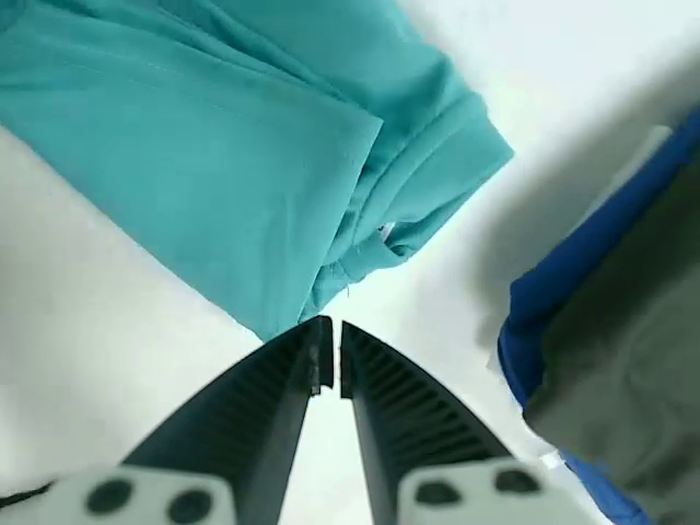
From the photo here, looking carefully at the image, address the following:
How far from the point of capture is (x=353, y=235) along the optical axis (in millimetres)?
188

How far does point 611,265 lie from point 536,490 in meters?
0.11

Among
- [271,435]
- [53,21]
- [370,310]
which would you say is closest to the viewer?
[271,435]

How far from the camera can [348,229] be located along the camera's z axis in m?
0.19

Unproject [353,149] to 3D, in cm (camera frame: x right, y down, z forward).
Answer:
(-0.2, -4.1, 17.6)

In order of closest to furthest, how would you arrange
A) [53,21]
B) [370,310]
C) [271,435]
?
[271,435]
[53,21]
[370,310]

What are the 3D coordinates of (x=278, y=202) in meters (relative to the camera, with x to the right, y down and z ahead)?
(-0.031, -0.023, 0.186)

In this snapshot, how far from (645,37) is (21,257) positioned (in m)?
0.25

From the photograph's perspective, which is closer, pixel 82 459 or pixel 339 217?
pixel 339 217

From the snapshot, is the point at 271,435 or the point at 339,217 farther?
the point at 339,217

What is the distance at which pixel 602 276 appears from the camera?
16.2 centimetres

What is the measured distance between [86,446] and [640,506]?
242 millimetres

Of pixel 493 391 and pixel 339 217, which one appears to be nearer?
pixel 339 217

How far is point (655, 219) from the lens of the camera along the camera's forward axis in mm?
159

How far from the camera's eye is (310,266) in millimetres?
188

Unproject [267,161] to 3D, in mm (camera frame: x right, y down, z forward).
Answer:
(-35, -38, 183)

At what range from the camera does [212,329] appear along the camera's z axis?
0.21 m

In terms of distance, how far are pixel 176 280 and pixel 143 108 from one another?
68mm

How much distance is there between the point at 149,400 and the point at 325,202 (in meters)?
0.12

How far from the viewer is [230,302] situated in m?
0.20

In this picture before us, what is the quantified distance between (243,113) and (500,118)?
0.310 feet

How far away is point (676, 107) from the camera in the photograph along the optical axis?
184 millimetres

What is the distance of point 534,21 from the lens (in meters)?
0.17
